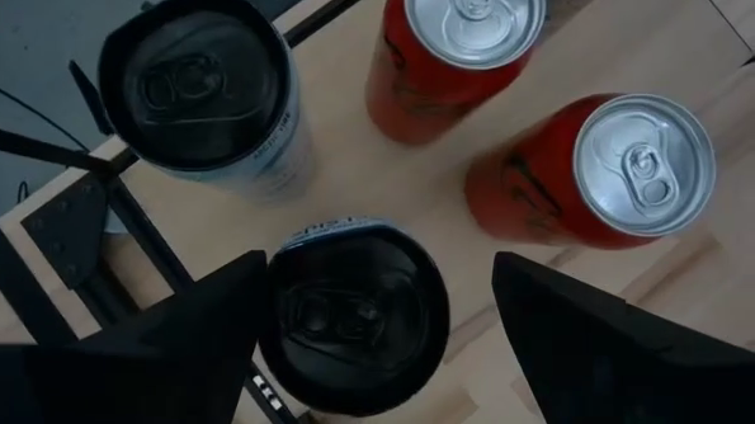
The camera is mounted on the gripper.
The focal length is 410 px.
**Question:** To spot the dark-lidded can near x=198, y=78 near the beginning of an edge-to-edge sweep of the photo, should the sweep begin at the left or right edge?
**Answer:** Left

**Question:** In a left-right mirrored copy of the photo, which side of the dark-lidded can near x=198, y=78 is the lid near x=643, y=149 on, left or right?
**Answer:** Left

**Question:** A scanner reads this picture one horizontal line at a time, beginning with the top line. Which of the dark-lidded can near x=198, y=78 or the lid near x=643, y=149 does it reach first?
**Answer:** The dark-lidded can

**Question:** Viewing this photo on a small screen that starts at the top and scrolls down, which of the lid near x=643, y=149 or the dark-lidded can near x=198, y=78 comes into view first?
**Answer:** The dark-lidded can

